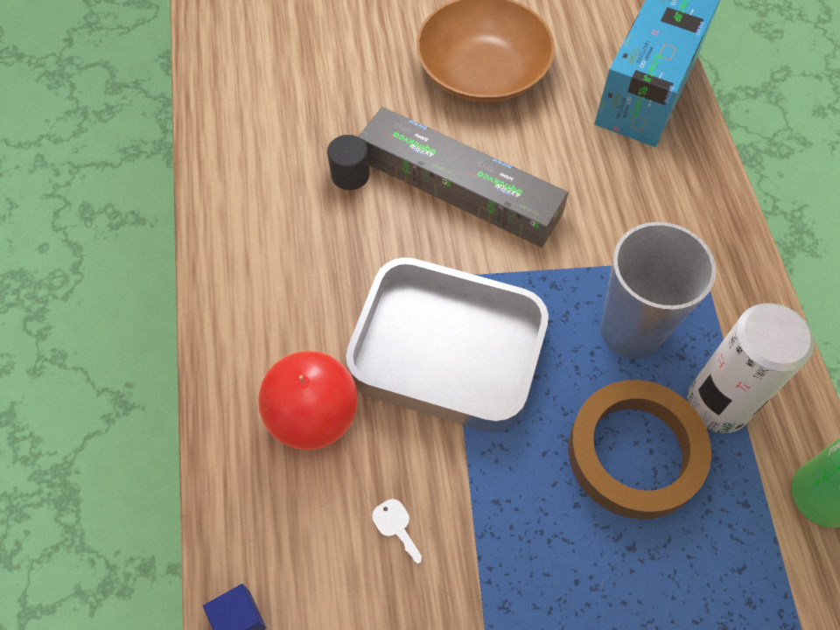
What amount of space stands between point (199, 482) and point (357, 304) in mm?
202

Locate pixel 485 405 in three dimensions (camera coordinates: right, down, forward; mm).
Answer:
(54, 75, 702)

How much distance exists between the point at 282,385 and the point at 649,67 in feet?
1.457

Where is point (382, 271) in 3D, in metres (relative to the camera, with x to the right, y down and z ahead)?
(-0.032, -0.038, 0.734)

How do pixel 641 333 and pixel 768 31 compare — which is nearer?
pixel 641 333

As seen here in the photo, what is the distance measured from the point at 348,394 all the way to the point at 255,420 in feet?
0.323

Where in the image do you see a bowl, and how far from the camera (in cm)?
(485, 48), 88.8 cm

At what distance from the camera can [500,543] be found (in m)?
0.652

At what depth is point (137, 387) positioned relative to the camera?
137.0cm

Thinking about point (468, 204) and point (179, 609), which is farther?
point (179, 609)

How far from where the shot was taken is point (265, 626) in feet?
2.034

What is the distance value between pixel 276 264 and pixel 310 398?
7.12 inches

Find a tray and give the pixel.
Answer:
(448,344)

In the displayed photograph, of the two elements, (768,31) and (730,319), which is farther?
(768,31)

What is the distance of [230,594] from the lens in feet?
1.989

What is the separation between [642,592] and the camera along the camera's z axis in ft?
2.084

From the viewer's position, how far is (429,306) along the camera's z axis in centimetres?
74.5

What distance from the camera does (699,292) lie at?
650 millimetres

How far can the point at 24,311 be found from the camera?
1435mm
